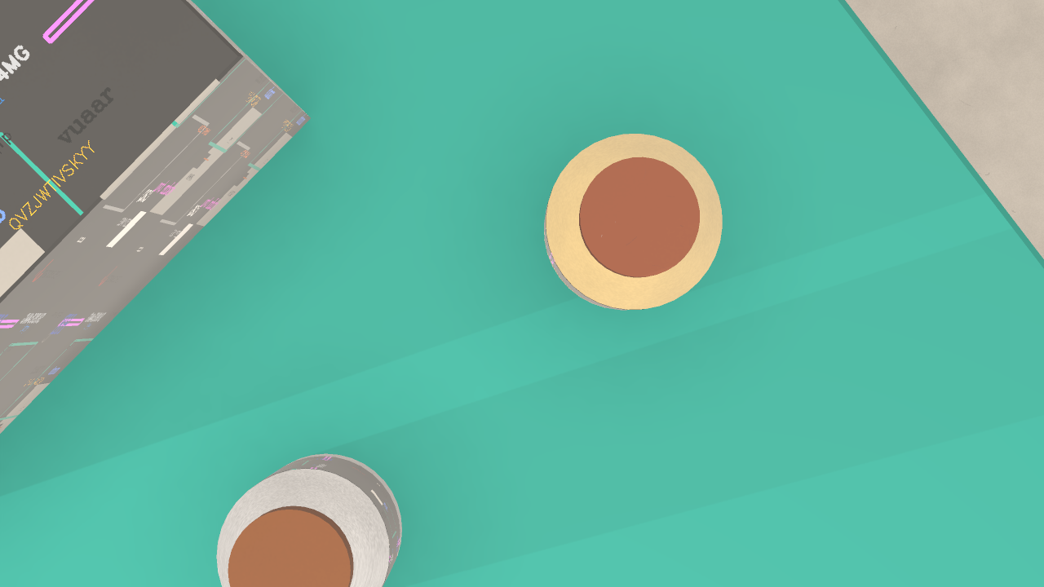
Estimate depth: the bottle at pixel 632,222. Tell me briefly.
I'd say 71.2 centimeters.
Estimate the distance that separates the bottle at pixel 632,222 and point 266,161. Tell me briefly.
15.2 centimeters or so.
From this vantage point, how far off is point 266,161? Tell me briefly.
About 82.3 centimeters.
